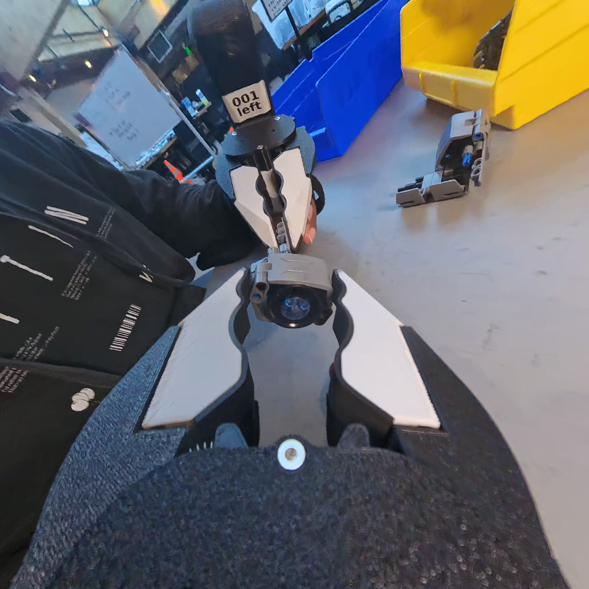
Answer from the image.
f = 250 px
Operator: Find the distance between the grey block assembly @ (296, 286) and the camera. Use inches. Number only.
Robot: 4.9
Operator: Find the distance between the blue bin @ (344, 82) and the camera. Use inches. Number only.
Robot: 13.9
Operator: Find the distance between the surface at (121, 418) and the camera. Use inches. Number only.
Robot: 2.4
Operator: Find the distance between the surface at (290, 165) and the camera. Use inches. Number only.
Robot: 8.1
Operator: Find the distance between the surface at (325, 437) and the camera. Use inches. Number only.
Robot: 6.4
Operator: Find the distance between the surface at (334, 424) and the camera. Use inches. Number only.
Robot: 6.4
